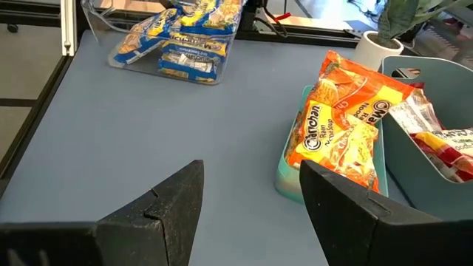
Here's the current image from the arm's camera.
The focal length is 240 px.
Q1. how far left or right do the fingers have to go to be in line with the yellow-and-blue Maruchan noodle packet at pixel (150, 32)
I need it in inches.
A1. 6.2 in to the left

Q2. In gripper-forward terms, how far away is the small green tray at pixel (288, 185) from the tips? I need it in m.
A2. ~0.168 m

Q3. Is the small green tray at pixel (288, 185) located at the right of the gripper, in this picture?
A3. yes

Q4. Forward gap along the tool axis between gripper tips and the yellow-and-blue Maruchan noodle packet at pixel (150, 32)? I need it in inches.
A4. ~14.1 in

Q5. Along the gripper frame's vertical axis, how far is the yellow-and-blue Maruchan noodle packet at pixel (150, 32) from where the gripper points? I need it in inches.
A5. 2.8 in up

